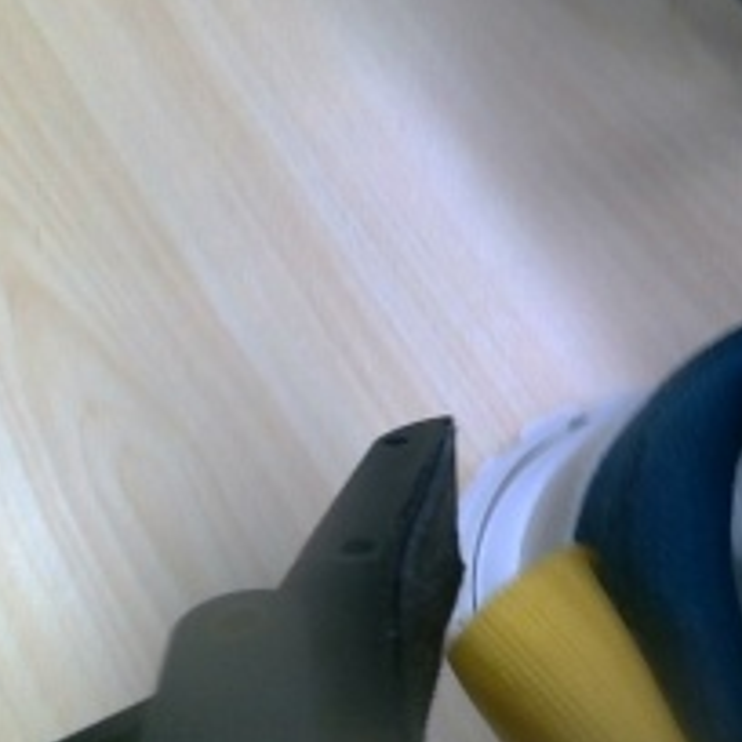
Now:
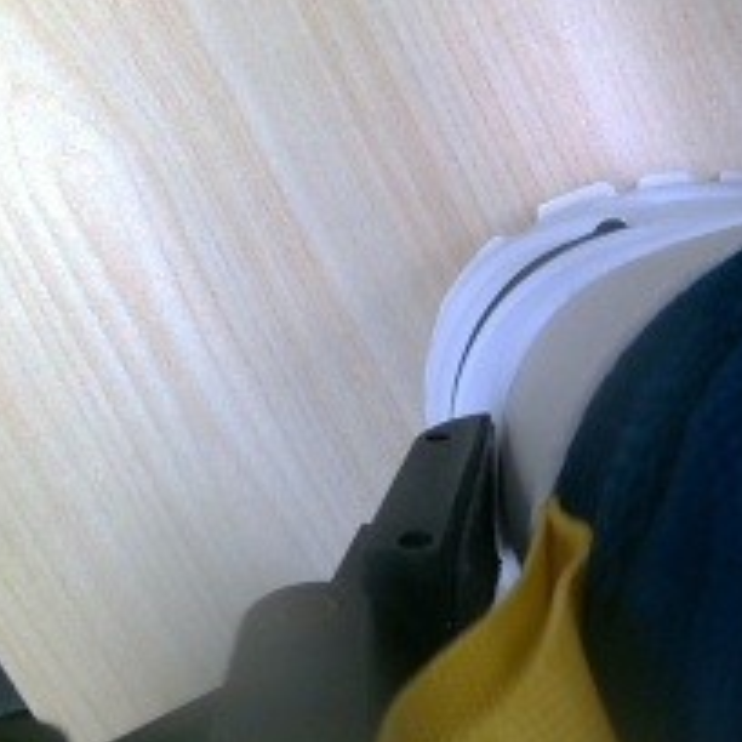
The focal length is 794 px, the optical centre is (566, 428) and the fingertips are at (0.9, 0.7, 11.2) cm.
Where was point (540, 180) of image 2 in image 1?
[517, 415]
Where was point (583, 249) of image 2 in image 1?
[558, 444]
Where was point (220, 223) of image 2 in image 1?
[256, 489]
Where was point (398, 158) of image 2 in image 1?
[401, 414]
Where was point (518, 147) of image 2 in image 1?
[497, 393]
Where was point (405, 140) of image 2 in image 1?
[406, 400]
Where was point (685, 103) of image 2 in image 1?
[621, 342]
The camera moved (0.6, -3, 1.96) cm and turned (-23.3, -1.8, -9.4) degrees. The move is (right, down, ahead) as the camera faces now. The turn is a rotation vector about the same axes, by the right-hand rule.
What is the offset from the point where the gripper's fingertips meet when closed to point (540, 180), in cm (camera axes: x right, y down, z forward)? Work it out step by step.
Same point in image 1: (517, 415)
Lens distortion: small
With the camera's turn undone = (517, 415) rotated by (23.3, 1.8, 9.4) degrees = (570, 65)
Shift in y = 65 - 180 = -115 px
Pixels from centre = 65 - 428 = -363 px
Depth = (focal length × move down - pixels from centre × move ahead) / shift = (794 × (-3) - (-363) × 1.96) / (-115) = (-2382 - (-711.48)) / (-115) = -1670.52 / (-115) = 14.5 cm
Right of the camera = (x - centre x) × depth / focal length = (540 - 566) × 14.5 / 794 = -0.5 cm
Down from the camera = (y - centre y) × depth / focal length = (180 - 428) × 14.5 / 794 = -4.5 cm
From the fingertips = (right, down, depth) - fingertips = (-0.5, -4.5, 14.5) - (0.9, 0.7, 11.2) = (-1.4, -5.2, 3.3) cm
Between the fingers? no
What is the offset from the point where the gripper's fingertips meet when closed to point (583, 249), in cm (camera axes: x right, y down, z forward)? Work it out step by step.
Same point in image 1: (558, 444)
Lens distortion: small
With the camera's turn undone = (558, 444) rotated by (23.3, 1.8, 9.4) degrees = (609, 107)
Shift in y = 107 - 249 = -142 px
Pixels from centre = 107 - 428 = -321 px
Depth = (focal length × move down - pixels from centre × move ahead) / shift = (794 × (-3) - (-321) × 1.96) / (-142) = (-2382 - (-629.16)) / (-142) = -1752.84 / (-142) = 12.3 cm
Right of the camera = (x - centre x) × depth / focal length = (583 - 566) × 12.3 / 794 = 0.3 cm
Down from the camera = (y - centre y) × depth / focal length = (249 - 428) × 12.3 / 794 = -2.8 cm
From the fingertips = (right, down, depth) - fingertips = (0.3, -2.8, 12.3) - (0.9, 0.7, 11.2) = (-0.6, -3.5, 1.1) cm
Between the fingers? no
